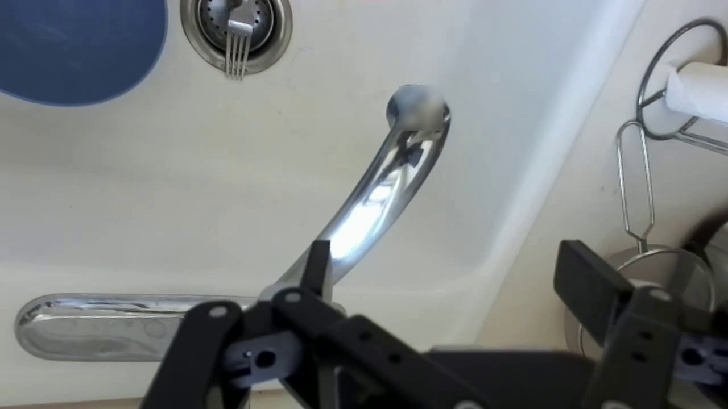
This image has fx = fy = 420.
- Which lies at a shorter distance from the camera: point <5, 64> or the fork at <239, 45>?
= point <5, 64>
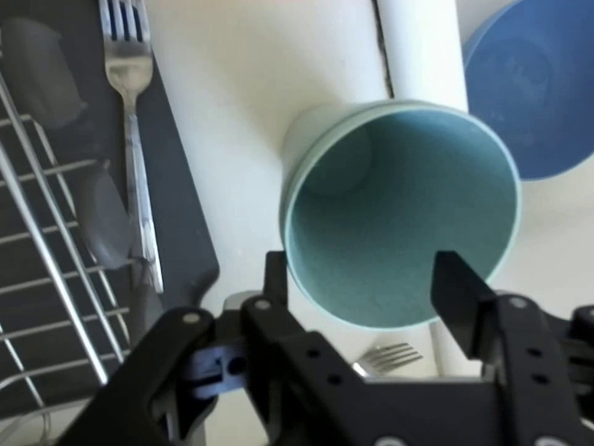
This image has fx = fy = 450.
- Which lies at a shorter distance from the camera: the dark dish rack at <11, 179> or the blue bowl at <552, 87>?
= dark dish rack
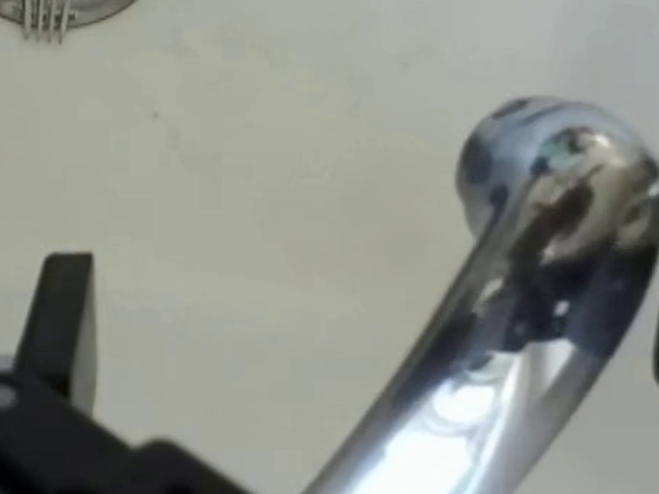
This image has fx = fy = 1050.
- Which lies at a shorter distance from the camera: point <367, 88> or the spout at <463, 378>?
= spout at <463, 378>
